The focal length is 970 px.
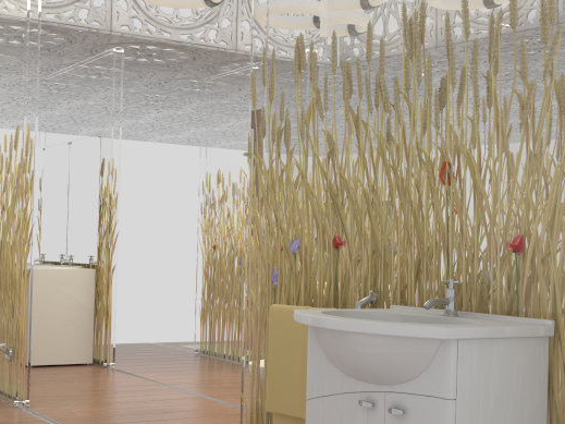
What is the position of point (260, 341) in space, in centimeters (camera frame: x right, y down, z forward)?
(-8, 46, 343)

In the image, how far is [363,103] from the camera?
118 inches

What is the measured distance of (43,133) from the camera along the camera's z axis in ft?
30.4

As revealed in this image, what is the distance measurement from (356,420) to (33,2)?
4.31m

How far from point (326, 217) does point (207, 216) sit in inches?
234

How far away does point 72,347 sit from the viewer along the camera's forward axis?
784cm

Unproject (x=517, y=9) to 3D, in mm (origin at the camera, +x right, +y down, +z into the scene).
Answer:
(593, -511, 2481)

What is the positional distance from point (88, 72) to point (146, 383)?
9.42ft

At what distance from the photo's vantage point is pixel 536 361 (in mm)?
2320

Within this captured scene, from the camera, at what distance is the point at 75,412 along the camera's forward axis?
18.5ft

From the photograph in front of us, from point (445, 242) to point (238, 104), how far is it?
6109mm

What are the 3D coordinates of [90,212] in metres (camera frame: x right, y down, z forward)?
(-1.62, 0.00, 8.09)

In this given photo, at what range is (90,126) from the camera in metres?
8.22

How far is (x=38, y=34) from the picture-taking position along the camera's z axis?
19.2 feet

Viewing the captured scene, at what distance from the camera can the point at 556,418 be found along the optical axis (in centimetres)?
231

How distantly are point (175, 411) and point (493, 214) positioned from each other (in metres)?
3.69

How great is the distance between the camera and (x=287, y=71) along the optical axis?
3.36m

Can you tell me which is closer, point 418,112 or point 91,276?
point 418,112

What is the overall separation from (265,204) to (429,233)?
877 mm

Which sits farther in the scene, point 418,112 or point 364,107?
point 364,107

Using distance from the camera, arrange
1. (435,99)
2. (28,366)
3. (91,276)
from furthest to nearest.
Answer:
1. (91,276)
2. (28,366)
3. (435,99)

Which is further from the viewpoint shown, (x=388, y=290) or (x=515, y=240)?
(x=388, y=290)

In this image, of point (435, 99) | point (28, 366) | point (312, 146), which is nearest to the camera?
point (435, 99)
